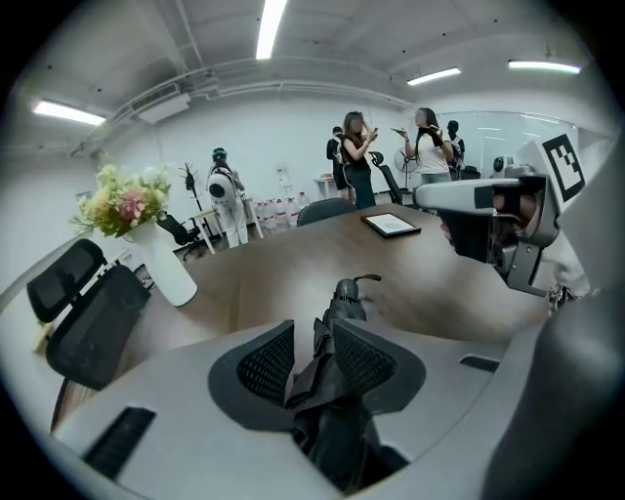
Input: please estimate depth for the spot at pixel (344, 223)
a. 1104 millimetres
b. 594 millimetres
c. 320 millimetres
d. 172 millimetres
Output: b. 594 millimetres
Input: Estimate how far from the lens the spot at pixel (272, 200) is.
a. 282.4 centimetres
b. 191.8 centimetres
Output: a. 282.4 centimetres
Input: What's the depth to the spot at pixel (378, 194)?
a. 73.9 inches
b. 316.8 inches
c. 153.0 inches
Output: c. 153.0 inches
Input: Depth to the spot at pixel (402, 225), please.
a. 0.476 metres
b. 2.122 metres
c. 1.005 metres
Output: a. 0.476 metres
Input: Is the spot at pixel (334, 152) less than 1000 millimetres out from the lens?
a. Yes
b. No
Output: b. No
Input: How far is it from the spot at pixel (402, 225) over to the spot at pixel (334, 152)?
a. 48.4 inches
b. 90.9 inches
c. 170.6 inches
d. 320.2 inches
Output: b. 90.9 inches
